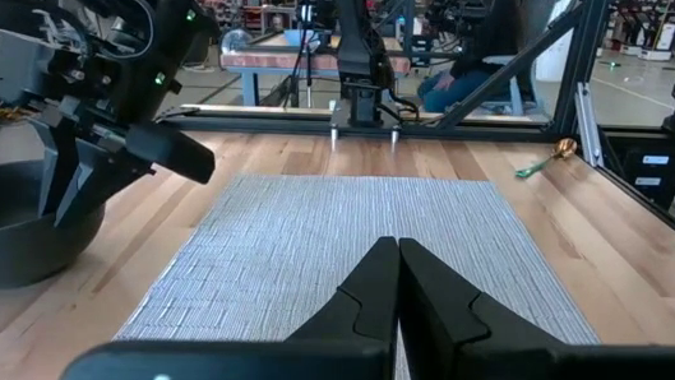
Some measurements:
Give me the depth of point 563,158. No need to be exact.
26 inches
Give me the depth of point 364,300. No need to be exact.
3 inches
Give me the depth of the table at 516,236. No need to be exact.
17 inches
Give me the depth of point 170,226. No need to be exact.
18 inches
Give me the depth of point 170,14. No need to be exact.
13 inches
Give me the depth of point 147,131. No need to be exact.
12 inches
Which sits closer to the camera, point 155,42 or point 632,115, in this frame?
point 155,42
